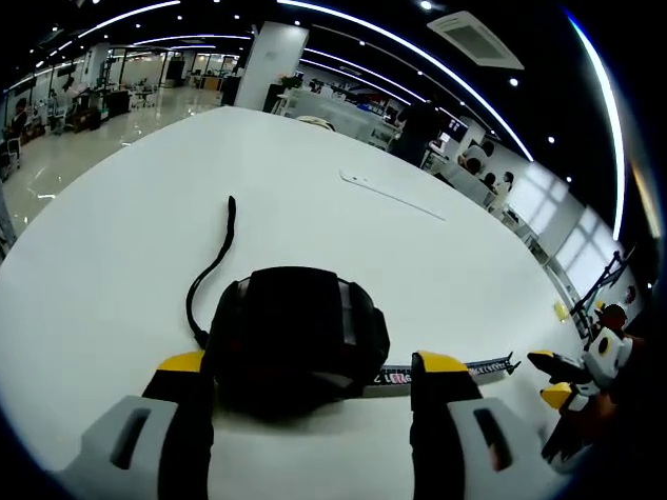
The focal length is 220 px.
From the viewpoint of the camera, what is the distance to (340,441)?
10.2cm

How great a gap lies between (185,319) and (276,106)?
3469mm

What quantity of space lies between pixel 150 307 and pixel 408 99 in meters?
6.50

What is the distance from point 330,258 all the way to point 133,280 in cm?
18.9

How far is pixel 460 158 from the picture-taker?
2.44m

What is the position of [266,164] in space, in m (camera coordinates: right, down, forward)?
(-0.114, -0.148, 0.351)

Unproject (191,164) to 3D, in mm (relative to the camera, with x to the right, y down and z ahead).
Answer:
(-214, -132, 270)

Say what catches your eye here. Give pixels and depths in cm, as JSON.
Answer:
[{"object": "case", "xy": [296, 333], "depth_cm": 7.1}]

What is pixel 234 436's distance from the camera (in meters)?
0.08

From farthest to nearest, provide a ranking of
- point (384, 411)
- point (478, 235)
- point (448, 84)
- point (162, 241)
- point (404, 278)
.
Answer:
point (448, 84) > point (478, 235) > point (404, 278) > point (162, 241) > point (384, 411)

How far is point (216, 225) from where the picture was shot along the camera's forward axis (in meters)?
0.20

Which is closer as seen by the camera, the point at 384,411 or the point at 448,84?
the point at 384,411

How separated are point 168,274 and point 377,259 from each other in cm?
22.1

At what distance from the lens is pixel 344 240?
26.5 centimetres

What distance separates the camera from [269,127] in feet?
1.88

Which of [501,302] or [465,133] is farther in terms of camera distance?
[465,133]

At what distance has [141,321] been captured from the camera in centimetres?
10.4

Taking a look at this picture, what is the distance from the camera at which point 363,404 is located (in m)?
0.13
